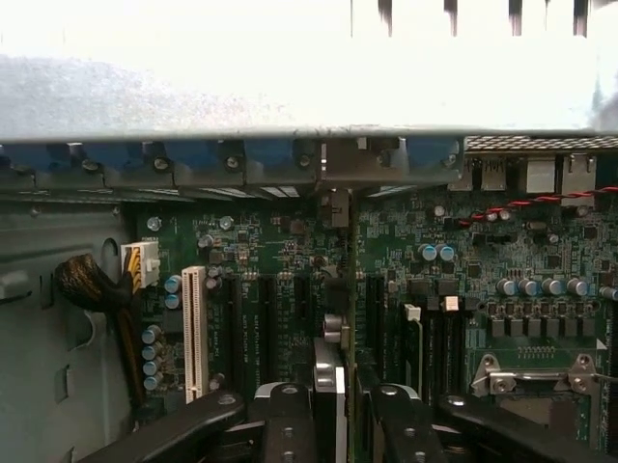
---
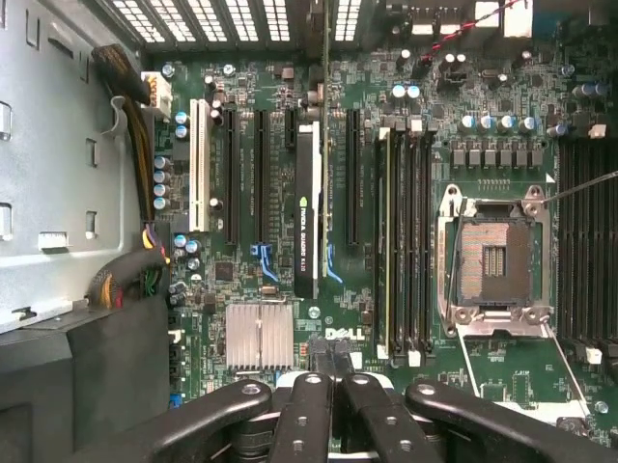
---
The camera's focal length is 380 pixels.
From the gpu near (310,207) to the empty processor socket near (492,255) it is 14.2 centimeters.
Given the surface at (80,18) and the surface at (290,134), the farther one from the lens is the surface at (290,134).
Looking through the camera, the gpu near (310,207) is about 19.0 centimeters away.
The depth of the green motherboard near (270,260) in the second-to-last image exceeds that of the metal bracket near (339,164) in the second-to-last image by 11.1 centimeters.
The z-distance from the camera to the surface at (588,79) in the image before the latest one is 6.7 centimeters.
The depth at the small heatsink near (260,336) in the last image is 25.1 centimeters.
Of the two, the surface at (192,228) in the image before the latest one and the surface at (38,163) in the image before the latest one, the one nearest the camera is the surface at (38,163) in the image before the latest one.
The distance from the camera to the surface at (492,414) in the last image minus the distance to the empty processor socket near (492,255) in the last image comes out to -16.4 centimeters.
